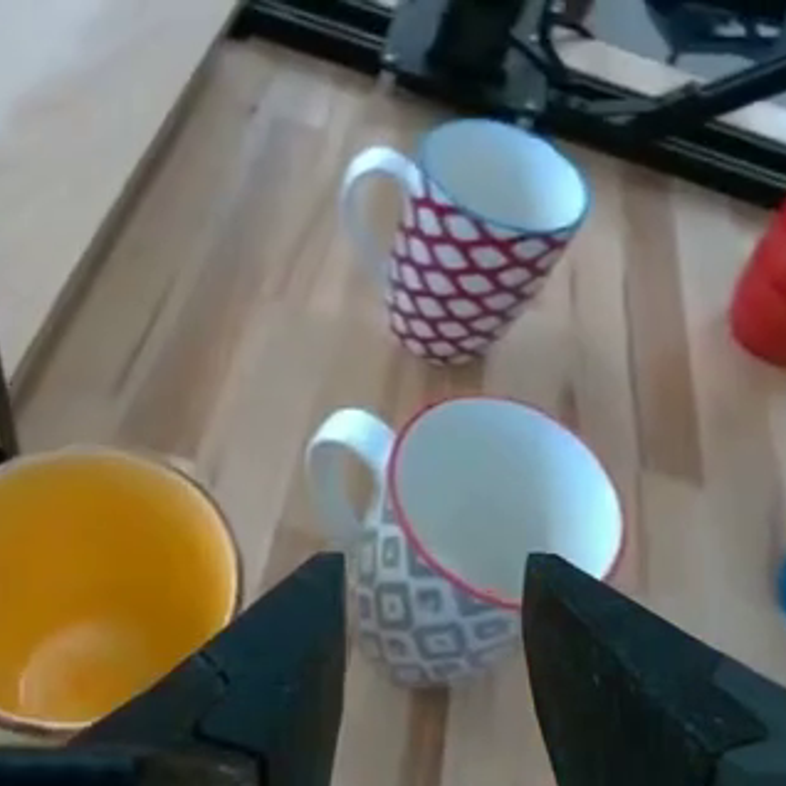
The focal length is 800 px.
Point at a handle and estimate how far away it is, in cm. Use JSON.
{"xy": [354, 436], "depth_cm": 27.8}
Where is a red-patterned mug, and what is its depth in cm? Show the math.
Location: (493, 184)
Opposite edges: (433, 132), (515, 315)
Span in the image = sqrt((515 - 433)**2 + (315 - 132)**2) = 201 px
True span ~ 9.6 cm
Depth = focal length * true span / span in the image = 800 * 9.6 / 201 = 38.2 cm
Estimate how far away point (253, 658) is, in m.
0.073
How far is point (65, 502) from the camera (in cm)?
25.0
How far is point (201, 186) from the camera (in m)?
0.479
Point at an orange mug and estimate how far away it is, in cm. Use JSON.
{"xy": [75, 591], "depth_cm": 28.7}
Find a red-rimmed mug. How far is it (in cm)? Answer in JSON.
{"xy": [493, 480], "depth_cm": 30.5}
